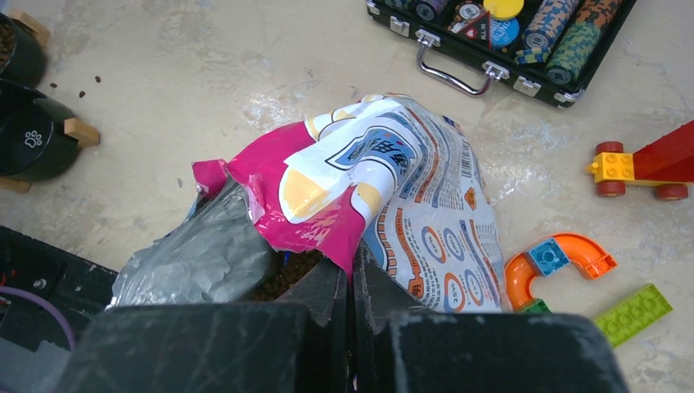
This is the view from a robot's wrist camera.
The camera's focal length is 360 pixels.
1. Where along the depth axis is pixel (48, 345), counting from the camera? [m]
Depth: 0.460 m.
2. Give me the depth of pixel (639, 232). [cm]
Its depth is about 40.9 cm.
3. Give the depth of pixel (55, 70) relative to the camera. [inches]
Approximately 21.9 in.
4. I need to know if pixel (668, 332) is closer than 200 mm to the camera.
No.
